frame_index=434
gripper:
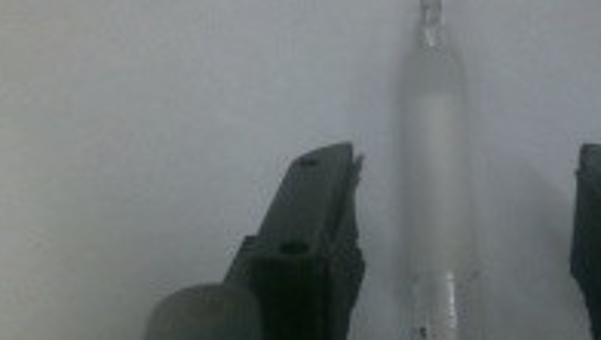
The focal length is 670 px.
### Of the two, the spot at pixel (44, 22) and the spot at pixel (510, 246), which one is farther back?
The spot at pixel (44, 22)

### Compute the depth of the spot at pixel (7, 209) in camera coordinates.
12.9 centimeters

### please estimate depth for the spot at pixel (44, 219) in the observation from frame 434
12.7 centimeters

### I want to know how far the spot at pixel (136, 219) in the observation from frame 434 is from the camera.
12.5 centimeters

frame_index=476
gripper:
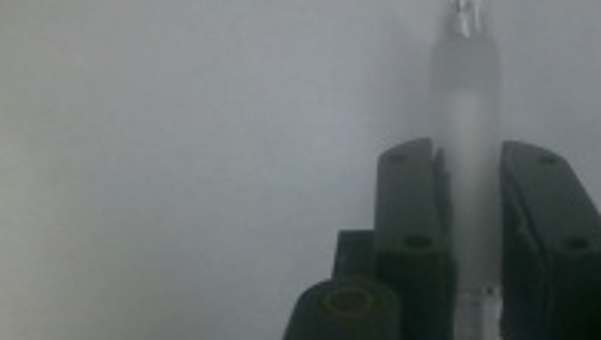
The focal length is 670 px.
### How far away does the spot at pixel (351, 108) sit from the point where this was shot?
13.3 centimeters

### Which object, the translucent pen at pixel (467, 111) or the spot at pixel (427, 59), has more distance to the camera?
The spot at pixel (427, 59)

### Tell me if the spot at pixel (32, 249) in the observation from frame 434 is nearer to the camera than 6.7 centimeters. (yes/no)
No

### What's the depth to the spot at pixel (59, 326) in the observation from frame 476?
13.6 centimeters

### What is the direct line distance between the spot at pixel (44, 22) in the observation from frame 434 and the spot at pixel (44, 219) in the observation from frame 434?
3.7 centimeters

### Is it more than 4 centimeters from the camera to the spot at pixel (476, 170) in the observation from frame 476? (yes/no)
Yes

